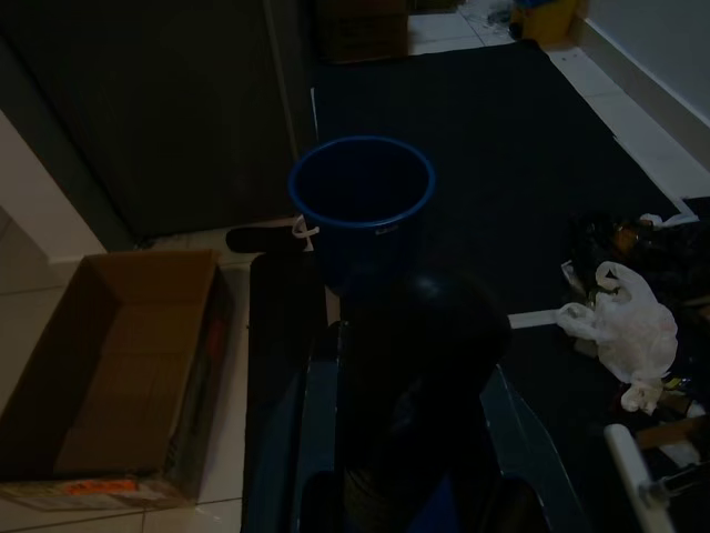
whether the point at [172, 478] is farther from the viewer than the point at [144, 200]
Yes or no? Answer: no
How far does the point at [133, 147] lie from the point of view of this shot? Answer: roughly 93.9 cm
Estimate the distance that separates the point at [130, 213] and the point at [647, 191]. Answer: roughly 129.4 cm
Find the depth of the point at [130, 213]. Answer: roughly 107.0 cm
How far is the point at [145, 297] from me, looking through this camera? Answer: roughly 98.1 cm
